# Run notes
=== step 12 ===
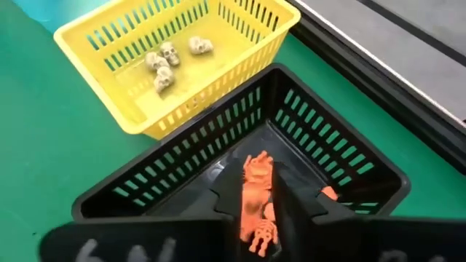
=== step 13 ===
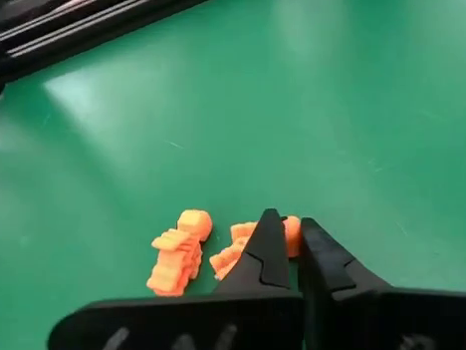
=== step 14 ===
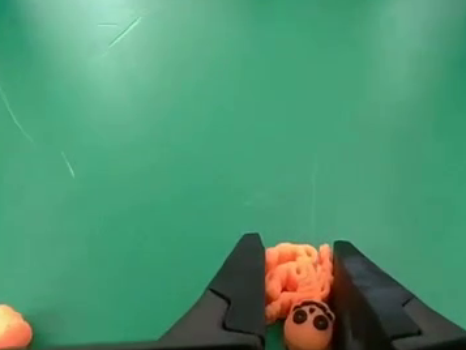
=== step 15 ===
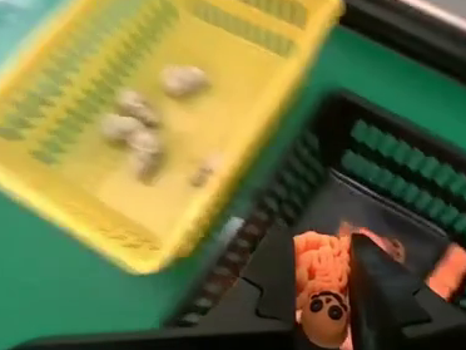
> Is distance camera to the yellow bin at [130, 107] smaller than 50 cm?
Yes
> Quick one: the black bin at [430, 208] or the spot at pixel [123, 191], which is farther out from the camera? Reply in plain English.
Between the black bin at [430, 208] and the spot at pixel [123, 191], the one that lies farther from the camera is the spot at pixel [123, 191].
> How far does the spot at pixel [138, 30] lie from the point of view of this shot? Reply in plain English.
The spot at pixel [138, 30] lies at roughly 23.8 cm from the camera.
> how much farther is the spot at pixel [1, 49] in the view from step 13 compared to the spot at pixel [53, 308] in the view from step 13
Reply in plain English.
The depth of the spot at pixel [1, 49] in the view from step 13 minus the depth of the spot at pixel [53, 308] in the view from step 13 comes out to 15.1 cm.
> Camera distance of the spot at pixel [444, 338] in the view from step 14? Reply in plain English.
The range from the camera to the spot at pixel [444, 338] in the view from step 14 is 5.8 cm.
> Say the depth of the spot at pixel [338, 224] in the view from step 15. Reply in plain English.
The distance from the camera to the spot at pixel [338, 224] in the view from step 15 comes out to 20.8 cm.
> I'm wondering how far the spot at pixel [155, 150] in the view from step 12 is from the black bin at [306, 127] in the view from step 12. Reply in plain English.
The segment joining the black bin at [306, 127] in the view from step 12 and the spot at pixel [155, 150] in the view from step 12 has a length of 10.9 cm.
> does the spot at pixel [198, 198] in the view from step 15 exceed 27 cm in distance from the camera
No
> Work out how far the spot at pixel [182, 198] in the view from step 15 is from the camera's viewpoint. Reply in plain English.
The estimated depth of the spot at pixel [182, 198] in the view from step 15 from the camera is 21.8 cm.
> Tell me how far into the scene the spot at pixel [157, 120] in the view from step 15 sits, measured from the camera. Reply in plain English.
The range from the camera to the spot at pixel [157, 120] in the view from step 15 is 23.5 cm.
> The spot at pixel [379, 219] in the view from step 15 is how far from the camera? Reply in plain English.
The distance from the camera to the spot at pixel [379, 219] in the view from step 15 comes out to 20.6 cm.
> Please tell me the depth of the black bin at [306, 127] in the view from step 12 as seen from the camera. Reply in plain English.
Measured from the camera, the black bin at [306, 127] in the view from step 12 is 17.8 cm away.
